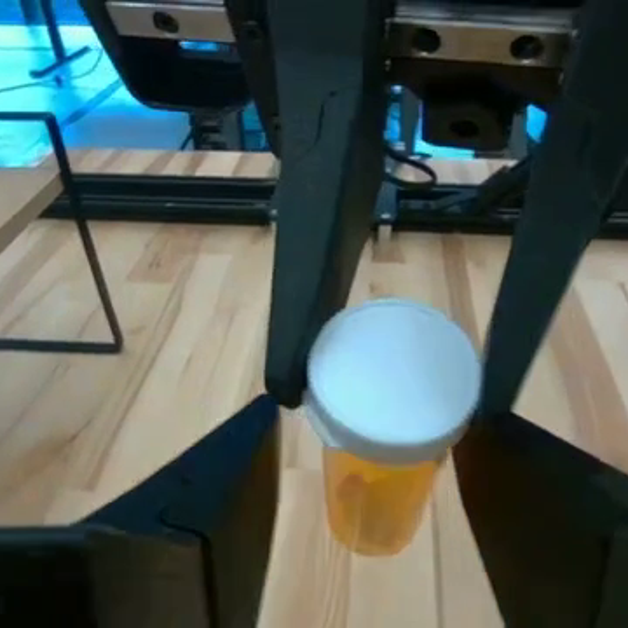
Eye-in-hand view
Q: To line the hand up with the orange medicine bottle at <395, 365>, how far left or right, and how far up or down?
A: Depth aside, aligning with the orange medicine bottle at <395, 365> needs a move of 0.3 centimetres to the right and 1.7 centimetres up.
